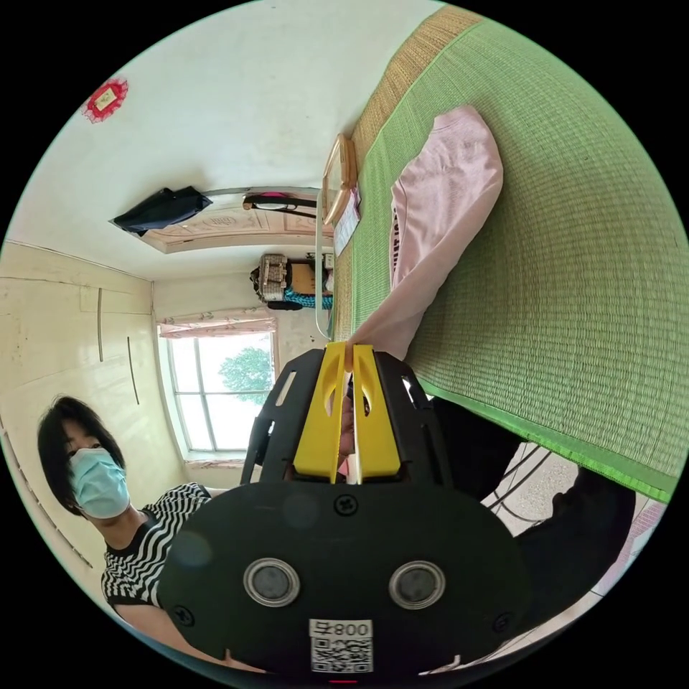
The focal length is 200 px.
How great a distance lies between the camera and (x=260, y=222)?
1420mm

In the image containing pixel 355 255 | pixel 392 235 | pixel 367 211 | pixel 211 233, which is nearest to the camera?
pixel 392 235

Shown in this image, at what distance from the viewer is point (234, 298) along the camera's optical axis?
100.06 inches

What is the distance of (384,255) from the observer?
18.94 inches

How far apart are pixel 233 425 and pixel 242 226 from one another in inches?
123.53

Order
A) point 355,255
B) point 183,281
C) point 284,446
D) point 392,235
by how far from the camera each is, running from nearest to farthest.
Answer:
1. point 284,446
2. point 392,235
3. point 355,255
4. point 183,281

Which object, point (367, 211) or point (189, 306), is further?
point (189, 306)

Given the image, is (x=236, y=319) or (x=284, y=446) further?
(x=236, y=319)

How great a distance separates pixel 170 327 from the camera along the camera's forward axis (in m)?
2.235

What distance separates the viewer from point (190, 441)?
2952mm

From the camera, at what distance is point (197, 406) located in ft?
9.416

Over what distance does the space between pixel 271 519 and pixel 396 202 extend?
1.698ft

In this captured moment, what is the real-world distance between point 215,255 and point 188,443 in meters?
3.436

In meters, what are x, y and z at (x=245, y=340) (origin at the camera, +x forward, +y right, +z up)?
(2.841, -1.550, 0.158)

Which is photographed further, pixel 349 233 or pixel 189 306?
pixel 189 306

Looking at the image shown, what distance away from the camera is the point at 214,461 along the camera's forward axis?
9.549 ft

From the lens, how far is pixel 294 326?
2.841 meters

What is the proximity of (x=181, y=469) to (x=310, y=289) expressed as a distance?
158.64 inches

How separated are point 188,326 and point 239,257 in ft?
4.283

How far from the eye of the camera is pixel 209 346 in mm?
2717

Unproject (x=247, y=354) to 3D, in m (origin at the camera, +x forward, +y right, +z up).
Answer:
(2.911, -1.536, -0.061)

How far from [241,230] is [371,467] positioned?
210.0 centimetres

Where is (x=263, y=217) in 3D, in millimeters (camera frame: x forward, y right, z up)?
(1338, -671, 1080)
